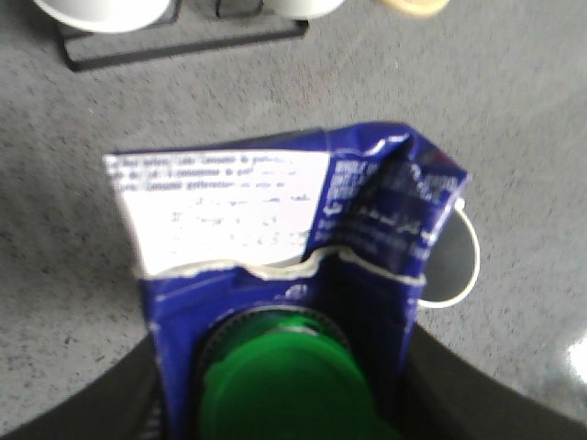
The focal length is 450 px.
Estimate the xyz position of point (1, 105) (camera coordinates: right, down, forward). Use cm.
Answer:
(-22.3, -7.1, 34.5)

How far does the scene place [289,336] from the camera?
0.074 m

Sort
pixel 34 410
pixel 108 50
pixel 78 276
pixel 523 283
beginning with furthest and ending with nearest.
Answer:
1. pixel 523 283
2. pixel 108 50
3. pixel 78 276
4. pixel 34 410

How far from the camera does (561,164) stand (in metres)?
0.497

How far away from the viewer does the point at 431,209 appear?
0.072 meters

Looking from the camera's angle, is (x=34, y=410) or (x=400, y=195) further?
(x=34, y=410)

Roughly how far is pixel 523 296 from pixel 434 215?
1.365ft

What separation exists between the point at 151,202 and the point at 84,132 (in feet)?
1.097

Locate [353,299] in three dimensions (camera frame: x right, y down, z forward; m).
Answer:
(0.011, 0.019, 0.086)

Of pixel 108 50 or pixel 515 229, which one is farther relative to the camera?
pixel 515 229

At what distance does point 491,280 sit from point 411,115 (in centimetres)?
18.0

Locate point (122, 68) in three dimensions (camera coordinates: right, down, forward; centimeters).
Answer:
(-14.7, -11.2, 38.7)

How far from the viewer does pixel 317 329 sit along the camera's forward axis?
8.2cm

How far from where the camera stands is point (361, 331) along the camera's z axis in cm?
8.6

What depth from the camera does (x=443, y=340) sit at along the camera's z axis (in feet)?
1.286

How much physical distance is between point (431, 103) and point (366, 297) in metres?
0.435

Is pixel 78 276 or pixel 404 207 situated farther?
pixel 78 276

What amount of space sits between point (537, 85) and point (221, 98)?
372 mm

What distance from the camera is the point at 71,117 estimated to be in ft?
1.182

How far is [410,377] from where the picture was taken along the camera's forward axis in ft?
0.242

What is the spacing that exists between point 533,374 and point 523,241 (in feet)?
0.406

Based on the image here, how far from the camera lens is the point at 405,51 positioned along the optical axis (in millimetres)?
496

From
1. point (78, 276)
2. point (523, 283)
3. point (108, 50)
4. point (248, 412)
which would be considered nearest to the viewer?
point (248, 412)
